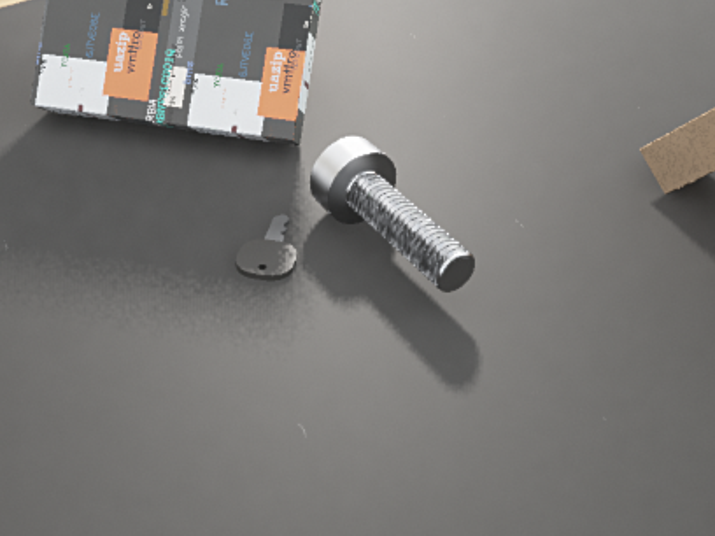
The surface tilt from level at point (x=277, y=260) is 0 deg.
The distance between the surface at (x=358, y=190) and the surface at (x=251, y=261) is 5.8 cm.
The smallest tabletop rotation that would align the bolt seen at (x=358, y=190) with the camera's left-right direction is 58 deg.
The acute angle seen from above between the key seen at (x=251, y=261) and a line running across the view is 81 deg.
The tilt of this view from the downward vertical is 53 deg.
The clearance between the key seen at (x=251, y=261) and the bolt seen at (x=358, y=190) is 1.5 cm.
